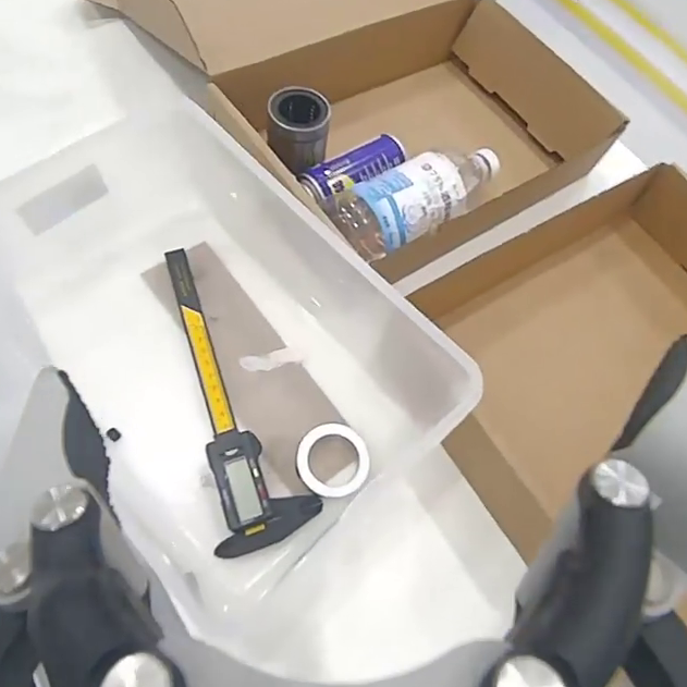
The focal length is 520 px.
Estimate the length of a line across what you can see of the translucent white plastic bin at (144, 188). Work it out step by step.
Physical size: about 30.8 cm
Edge pixels: (84, 140), (346, 514)
Apparent size = sqrt((346 - 84)^2 + (514 - 140)^2) = 457 px
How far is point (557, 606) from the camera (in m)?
0.07
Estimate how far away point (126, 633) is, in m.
0.07
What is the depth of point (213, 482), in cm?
34.7
